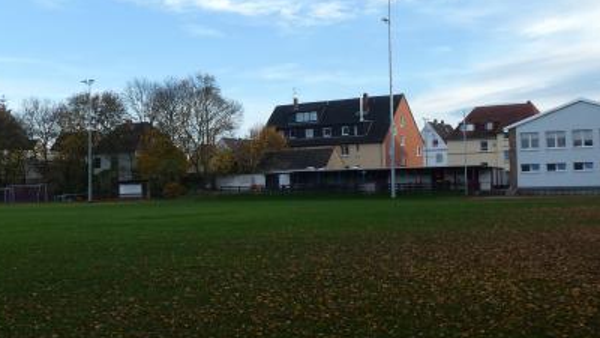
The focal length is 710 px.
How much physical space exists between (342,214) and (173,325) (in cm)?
3081

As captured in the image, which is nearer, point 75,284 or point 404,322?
point 404,322

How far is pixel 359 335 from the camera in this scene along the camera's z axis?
31.6 ft

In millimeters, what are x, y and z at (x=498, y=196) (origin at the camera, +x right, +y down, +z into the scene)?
(18331, 2474, 66979)

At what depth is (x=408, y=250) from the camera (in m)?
20.3

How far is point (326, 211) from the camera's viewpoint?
1801 inches

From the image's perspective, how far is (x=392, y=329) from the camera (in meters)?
9.91

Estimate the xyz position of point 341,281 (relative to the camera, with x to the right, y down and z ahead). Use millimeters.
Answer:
(822, 2258, 14441)

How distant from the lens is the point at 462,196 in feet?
219

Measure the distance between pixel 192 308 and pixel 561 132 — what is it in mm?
63038

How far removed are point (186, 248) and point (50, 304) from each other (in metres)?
9.35

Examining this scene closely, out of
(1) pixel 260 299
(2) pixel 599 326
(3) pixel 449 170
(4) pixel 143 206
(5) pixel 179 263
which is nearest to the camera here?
(2) pixel 599 326

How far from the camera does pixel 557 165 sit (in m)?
68.9

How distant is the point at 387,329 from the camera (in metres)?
9.93

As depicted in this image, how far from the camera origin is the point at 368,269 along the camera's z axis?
53.2 feet

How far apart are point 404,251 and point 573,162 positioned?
53468 millimetres

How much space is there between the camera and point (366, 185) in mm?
78960

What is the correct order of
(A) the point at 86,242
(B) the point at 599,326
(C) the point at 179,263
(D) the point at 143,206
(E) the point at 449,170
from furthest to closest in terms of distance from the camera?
(E) the point at 449,170
(D) the point at 143,206
(A) the point at 86,242
(C) the point at 179,263
(B) the point at 599,326

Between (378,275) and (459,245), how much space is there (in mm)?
6925

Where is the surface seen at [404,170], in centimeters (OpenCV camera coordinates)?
(1131, 15, 7825)

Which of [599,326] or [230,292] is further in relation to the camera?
[230,292]

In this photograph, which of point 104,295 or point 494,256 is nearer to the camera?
point 104,295

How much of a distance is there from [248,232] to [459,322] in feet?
60.7
